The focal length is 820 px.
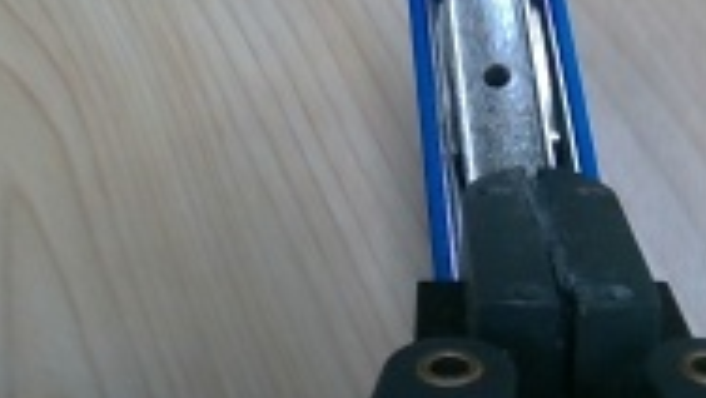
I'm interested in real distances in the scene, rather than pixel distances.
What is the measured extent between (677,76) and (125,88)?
11.8 centimetres

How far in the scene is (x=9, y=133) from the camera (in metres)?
0.19

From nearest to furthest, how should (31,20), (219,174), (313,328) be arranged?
(313,328)
(219,174)
(31,20)

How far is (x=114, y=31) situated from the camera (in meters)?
0.20

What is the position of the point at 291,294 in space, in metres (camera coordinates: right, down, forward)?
(-0.011, 0.018, 0.155)

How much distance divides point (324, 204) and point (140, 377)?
0.151 ft

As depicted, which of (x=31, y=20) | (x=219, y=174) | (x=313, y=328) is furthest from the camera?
(x=31, y=20)

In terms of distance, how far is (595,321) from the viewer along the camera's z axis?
0.236 ft

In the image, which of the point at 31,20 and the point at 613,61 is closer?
the point at 613,61

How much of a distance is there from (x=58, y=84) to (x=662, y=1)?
0.13 meters

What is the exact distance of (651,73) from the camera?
160 millimetres

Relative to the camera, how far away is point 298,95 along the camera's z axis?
0.18 m

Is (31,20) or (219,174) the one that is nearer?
(219,174)

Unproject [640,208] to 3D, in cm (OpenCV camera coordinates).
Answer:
(5.4, 0.2, 14.8)

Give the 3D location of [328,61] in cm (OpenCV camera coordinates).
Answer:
(-0.5, -3.0, 17.9)

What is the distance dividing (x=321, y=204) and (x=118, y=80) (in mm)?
59

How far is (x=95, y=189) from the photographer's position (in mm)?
176

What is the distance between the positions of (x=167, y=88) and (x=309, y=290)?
0.06 metres

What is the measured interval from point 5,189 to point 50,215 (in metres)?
0.01

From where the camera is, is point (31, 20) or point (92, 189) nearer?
point (92, 189)

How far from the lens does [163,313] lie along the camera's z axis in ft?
0.52

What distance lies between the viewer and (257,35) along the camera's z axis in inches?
7.34

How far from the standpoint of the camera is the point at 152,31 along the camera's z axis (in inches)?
7.62
